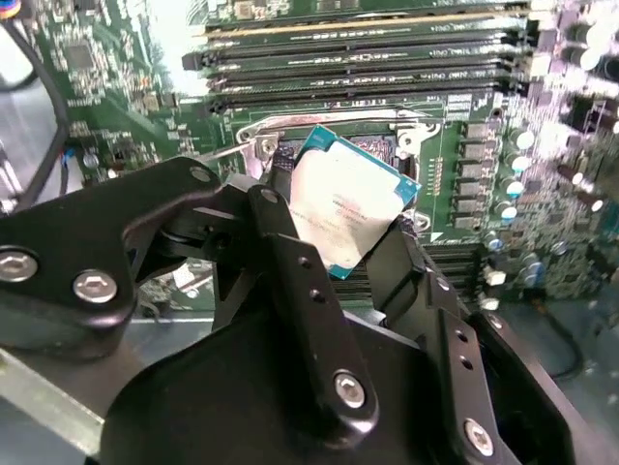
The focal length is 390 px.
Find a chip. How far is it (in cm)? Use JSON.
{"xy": [78, 55], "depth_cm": 18.2}
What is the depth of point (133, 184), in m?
0.09
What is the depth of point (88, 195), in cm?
7.8
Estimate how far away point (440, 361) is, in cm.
8.1
